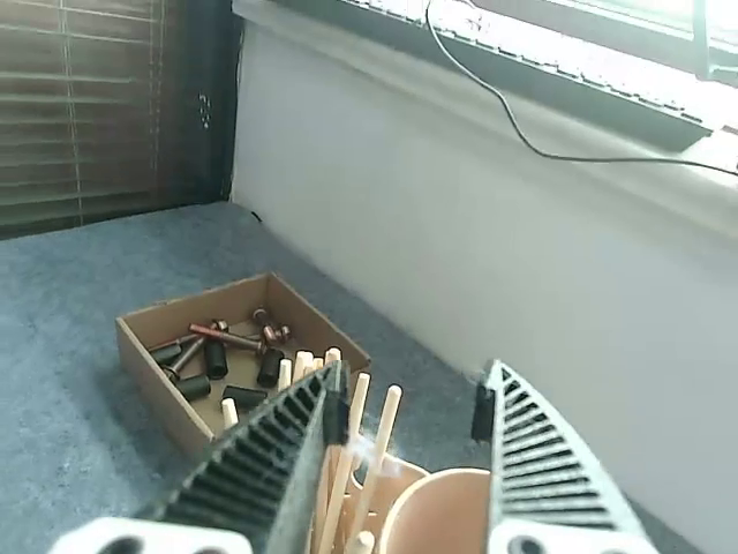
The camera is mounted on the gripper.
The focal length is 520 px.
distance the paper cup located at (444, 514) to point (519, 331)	28.9 centimetres
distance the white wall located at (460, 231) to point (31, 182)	46.9 centimetres
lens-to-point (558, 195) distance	41.5 centimetres
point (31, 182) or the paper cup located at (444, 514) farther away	point (31, 182)
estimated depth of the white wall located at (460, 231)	48.9 centimetres
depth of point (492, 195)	45.5 centimetres
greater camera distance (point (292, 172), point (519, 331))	point (292, 172)
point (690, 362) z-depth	38.4 centimetres
